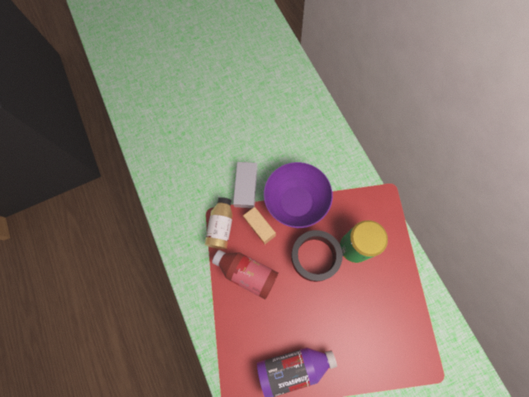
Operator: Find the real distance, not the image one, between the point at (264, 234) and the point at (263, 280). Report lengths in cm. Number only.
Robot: 9.6
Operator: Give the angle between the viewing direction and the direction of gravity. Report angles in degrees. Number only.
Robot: 16
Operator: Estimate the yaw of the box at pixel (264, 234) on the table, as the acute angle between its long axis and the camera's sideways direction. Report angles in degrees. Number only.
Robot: 52
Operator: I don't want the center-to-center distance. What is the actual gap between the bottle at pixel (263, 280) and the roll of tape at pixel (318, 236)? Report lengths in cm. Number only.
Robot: 3.4
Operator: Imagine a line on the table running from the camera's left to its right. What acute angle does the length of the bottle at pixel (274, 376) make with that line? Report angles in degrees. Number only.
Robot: 16
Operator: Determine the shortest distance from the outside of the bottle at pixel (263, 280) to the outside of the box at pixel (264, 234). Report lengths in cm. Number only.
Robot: 4.1
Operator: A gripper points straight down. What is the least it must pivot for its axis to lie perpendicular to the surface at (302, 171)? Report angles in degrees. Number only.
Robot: 61
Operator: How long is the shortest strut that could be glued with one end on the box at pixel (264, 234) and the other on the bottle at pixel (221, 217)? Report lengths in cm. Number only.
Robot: 2.5
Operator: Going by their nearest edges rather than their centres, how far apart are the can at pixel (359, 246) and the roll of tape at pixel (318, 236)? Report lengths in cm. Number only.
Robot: 0.6
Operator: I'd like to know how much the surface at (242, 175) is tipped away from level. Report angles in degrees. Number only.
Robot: 0
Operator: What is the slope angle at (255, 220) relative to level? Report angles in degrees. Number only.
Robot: 0
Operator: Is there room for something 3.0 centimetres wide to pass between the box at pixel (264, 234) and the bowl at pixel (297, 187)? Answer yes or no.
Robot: no
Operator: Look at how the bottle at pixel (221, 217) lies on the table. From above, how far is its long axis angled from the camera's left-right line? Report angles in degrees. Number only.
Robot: 81
